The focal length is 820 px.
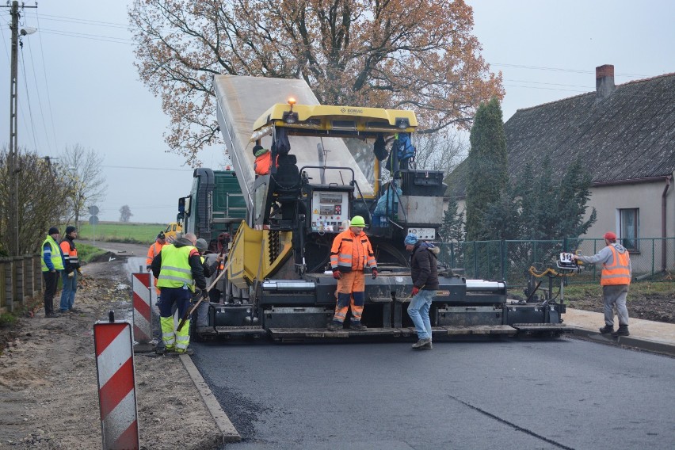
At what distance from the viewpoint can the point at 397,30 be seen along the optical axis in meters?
30.2

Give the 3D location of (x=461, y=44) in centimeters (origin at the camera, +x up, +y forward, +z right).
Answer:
(668, 3052, 459)

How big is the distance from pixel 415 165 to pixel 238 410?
20.8 ft

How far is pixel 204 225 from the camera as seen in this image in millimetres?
16375

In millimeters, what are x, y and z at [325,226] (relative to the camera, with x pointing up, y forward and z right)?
(-17, 11836, -176)

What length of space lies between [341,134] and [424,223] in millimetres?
1949

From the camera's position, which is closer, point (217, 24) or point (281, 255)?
point (281, 255)

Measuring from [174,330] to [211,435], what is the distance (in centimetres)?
470

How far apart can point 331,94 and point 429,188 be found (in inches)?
728

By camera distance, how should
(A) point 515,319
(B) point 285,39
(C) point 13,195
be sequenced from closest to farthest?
(A) point 515,319 → (C) point 13,195 → (B) point 285,39

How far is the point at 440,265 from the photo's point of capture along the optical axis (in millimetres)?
12641

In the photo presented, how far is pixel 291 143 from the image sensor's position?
1259 cm

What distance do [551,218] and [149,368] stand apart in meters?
15.6

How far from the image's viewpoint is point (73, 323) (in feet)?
50.6

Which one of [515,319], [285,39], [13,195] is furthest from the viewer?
[285,39]

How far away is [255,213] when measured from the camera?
12.9 meters

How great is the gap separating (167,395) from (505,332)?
5867 millimetres

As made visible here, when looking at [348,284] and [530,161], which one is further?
[530,161]

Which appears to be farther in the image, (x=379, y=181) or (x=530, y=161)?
(x=530, y=161)

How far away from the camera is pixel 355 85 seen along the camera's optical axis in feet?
100

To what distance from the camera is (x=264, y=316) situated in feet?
38.0

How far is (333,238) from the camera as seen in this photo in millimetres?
12234

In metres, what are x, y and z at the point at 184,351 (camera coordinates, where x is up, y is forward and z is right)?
(-1.66, 10.80, -2.01)
